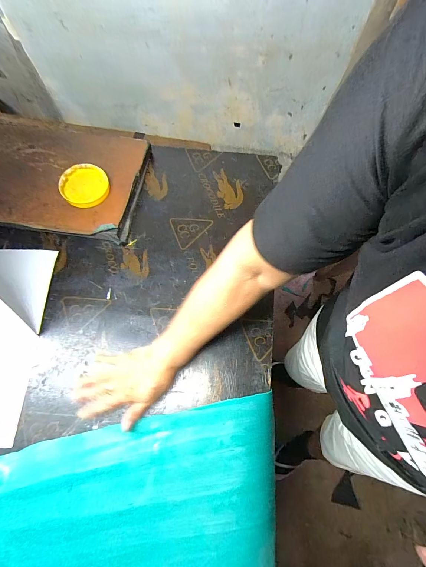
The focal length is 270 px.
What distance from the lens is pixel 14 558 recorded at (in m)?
0.363

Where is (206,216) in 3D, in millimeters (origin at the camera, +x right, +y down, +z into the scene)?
(-14, -142, 570)

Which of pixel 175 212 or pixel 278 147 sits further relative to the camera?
pixel 278 147

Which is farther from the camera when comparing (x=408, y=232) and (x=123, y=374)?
(x=123, y=374)

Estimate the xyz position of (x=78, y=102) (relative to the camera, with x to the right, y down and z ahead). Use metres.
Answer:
(-0.524, -0.709, 1.055)

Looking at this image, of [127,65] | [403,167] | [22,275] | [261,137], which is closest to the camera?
[403,167]

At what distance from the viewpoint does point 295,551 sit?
38.32 inches

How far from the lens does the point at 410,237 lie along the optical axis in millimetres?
155

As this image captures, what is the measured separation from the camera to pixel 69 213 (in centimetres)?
54.5

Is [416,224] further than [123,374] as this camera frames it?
No

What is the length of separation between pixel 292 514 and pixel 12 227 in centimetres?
130.4

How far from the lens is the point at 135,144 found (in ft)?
1.970

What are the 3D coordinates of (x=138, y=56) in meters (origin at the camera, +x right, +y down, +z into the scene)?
(-0.248, -0.759, 0.904)

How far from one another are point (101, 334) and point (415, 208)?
471 mm

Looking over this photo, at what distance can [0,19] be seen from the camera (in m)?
0.888

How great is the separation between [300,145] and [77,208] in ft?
3.039

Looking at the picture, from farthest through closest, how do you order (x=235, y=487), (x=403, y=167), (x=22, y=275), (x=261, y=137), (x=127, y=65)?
(x=261, y=137)
(x=127, y=65)
(x=22, y=275)
(x=235, y=487)
(x=403, y=167)

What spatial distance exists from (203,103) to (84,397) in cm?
100.9

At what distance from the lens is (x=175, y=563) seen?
0.361 m

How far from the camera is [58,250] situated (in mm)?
549

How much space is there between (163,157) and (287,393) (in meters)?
0.988

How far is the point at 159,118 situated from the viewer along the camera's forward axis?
1082 mm

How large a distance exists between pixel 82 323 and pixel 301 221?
0.430m
